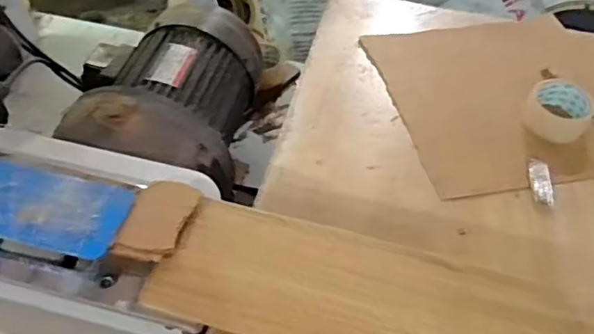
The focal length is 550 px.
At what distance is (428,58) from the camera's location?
924mm

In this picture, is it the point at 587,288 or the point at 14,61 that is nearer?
the point at 587,288

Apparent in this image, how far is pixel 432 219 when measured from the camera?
698 millimetres

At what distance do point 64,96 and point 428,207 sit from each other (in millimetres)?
750

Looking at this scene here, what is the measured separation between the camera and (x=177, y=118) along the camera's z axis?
0.724m

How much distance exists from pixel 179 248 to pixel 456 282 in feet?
0.856

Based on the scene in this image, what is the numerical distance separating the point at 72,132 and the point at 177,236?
0.792 feet

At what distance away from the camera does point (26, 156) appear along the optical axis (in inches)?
24.41

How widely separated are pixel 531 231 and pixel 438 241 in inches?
5.08

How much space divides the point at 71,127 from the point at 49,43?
651 mm

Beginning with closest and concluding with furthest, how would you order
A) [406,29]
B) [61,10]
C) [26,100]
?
[406,29]
[26,100]
[61,10]

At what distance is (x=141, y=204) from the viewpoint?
1.758ft

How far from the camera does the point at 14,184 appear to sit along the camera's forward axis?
0.534 metres

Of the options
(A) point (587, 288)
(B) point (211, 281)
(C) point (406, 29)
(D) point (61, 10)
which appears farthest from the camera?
(D) point (61, 10)

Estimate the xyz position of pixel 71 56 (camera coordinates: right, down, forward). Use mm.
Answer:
(-502, -247, 1228)

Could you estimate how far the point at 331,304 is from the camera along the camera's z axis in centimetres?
49.7

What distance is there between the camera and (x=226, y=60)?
0.854 metres

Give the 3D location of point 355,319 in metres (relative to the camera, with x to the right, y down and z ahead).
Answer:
(0.052, 0.135, 0.492)

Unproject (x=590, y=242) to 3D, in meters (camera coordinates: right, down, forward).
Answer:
(0.377, 0.097, 0.710)

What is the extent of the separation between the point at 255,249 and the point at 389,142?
35.3 centimetres

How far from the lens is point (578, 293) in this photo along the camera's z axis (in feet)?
2.175

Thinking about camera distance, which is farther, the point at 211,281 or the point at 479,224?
the point at 479,224

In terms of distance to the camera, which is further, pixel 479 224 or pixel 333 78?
pixel 333 78
